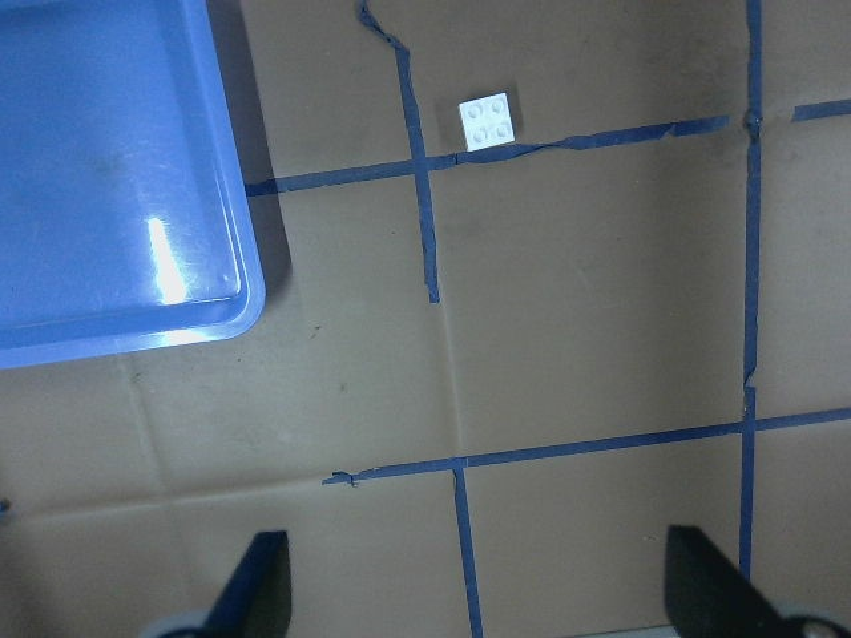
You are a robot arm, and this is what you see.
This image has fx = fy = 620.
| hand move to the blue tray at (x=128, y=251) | 236 mm to the left, 74 mm up, 309 mm forward |
